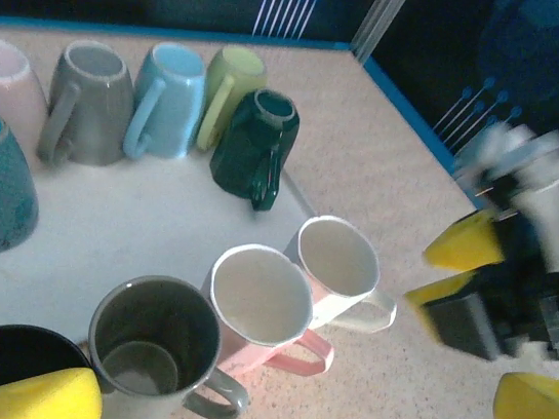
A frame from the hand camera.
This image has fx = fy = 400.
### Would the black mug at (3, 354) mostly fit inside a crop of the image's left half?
yes

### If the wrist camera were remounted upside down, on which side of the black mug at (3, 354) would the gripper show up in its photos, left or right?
left

